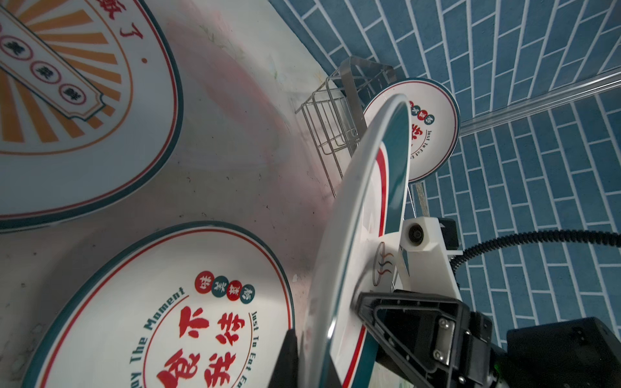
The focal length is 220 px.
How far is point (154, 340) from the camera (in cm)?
16.3
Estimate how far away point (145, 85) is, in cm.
15.7
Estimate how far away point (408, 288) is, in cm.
21.4
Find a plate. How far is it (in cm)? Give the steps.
Location: (182, 314)
Edges: (67, 304), (292, 304)
Size in pixels = 292 - 67 = 225 px
Real size: about 19.9 cm
Depth = focal length * real size / size in pixels = 220 * 19.9 / 225 = 19.5 cm
